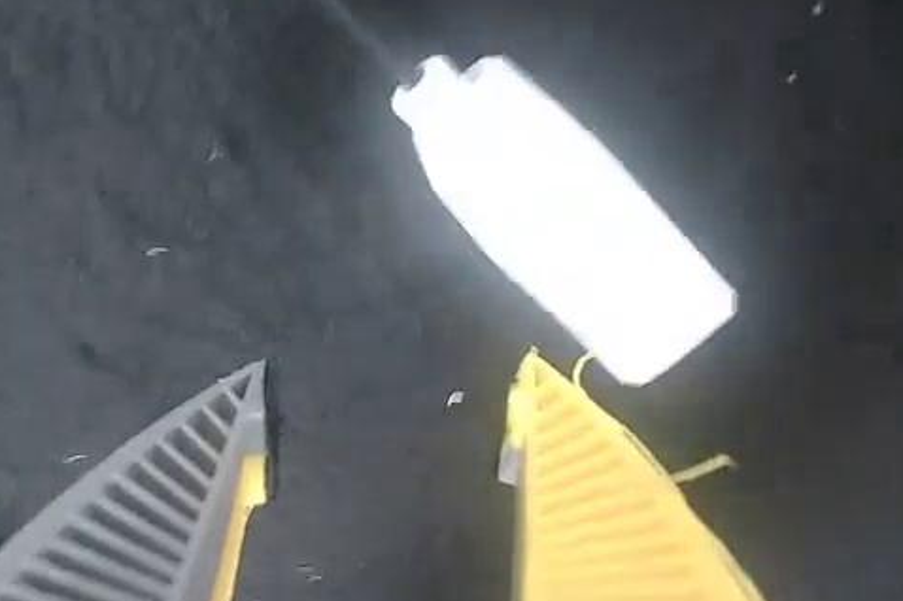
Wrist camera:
The width across the white outlet socket block at 562,216 works out to 3 centimetres.
The depth of the white outlet socket block at 562,216 is 15 centimetres.
